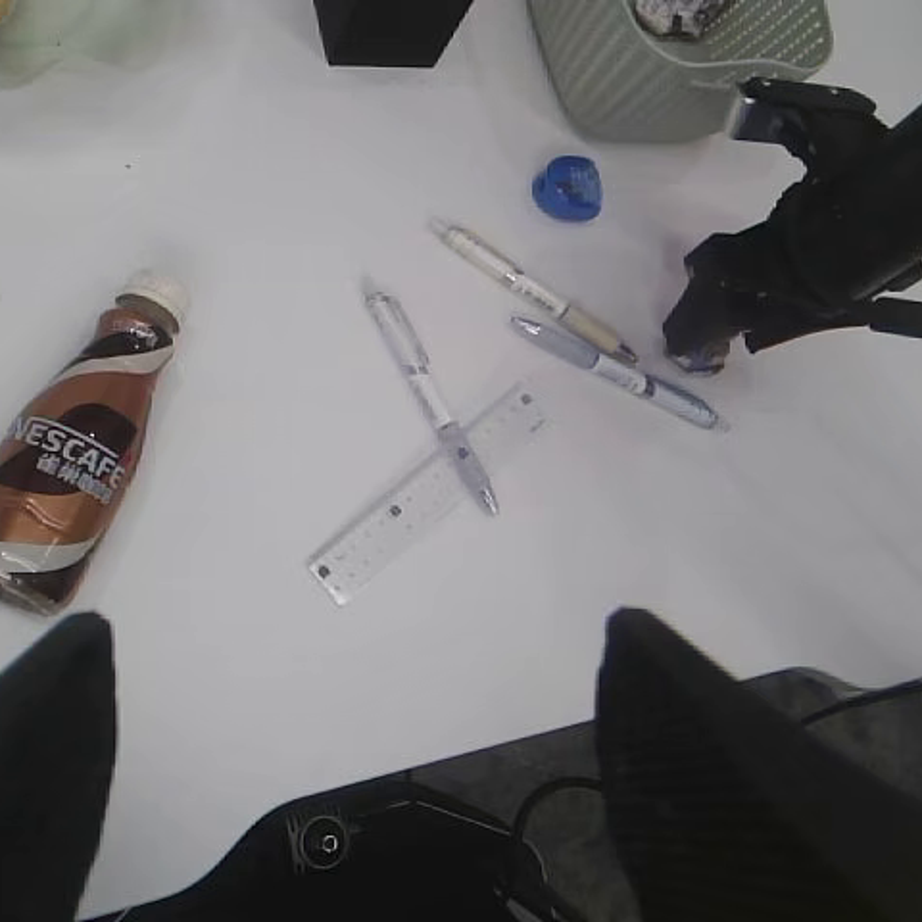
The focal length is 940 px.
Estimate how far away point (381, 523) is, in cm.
49.0
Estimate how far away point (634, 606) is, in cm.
52.3
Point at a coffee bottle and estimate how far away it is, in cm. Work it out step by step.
Position in the image: (70, 463)
Endpoints: (22, 409), (135, 470)
Size in pixels = √((135 − 22)² + (470 − 409)²) = 128 px
True size ≈ 5.5 cm
Depth = focal length × true size / size in pixels = 940 × 5.5 / 128 = 40.4 cm
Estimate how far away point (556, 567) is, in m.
0.515
